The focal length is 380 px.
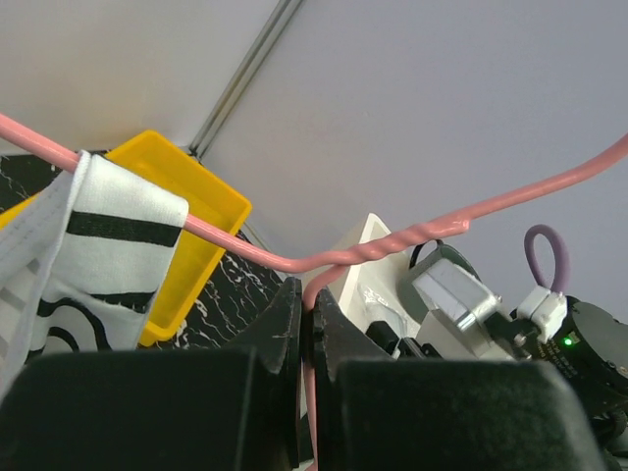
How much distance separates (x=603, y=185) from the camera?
0.603 meters

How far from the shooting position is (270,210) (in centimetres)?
89.5

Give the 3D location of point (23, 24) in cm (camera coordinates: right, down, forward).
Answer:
(-35.1, -25.9, 45.6)

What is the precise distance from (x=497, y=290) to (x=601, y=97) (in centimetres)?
35.8

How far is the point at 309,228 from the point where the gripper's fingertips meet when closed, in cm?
71.5

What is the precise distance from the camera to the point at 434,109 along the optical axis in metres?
0.682

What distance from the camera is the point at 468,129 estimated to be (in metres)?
0.666

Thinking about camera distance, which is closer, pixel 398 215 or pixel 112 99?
pixel 112 99

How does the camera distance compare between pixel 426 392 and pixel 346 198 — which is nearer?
pixel 426 392

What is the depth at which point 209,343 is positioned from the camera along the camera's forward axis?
23.38 inches

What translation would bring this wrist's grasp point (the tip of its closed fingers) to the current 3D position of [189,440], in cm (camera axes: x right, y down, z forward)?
(-0.9, -0.2, -11.6)

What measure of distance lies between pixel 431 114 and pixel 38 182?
0.657 meters

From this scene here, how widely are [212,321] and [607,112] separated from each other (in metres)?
0.697

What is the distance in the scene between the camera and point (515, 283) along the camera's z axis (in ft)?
2.311

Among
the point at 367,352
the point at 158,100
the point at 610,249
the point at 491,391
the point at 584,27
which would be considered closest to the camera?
the point at 491,391

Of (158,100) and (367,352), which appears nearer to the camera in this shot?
(367,352)

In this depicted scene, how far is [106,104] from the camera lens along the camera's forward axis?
64.0cm

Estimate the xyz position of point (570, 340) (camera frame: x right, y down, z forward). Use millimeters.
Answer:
(145, 57, 215)

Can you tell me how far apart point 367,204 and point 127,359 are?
0.769 m

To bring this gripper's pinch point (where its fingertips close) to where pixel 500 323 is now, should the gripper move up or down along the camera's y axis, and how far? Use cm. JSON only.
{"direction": "down", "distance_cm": 2.5}

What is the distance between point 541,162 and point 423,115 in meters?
0.213

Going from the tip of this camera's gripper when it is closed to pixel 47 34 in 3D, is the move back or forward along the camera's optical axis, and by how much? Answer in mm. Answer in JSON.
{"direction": "forward", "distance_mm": 335}

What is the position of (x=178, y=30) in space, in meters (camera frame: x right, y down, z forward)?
(-0.225, -0.342, 0.621)

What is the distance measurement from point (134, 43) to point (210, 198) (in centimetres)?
30.4

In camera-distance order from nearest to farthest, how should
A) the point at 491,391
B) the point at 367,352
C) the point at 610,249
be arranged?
the point at 491,391, the point at 367,352, the point at 610,249

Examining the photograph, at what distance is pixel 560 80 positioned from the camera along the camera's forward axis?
23.21 inches

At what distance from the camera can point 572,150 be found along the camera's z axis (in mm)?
607
